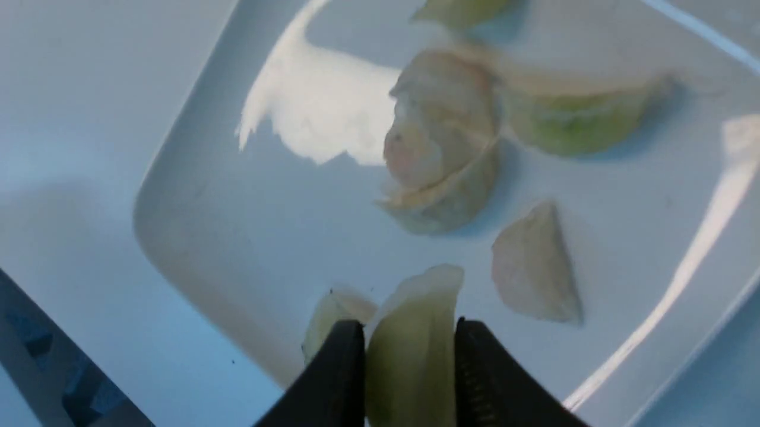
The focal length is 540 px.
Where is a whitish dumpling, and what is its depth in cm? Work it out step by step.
Location: (531, 270)
Edge pixels: (517, 220), (544, 319)
Size in pixels = sqrt((544 - 517)^2 + (319 - 220)^2) = 103 px
True size ≈ 4.0 cm
Distance = focal length * true size / size in pixels = 540 * 4.0 / 103 = 21.0 cm
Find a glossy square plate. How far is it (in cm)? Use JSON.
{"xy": [262, 229], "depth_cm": 26.6}
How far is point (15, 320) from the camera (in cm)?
34.3
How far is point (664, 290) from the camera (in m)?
0.198
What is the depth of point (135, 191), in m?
0.301
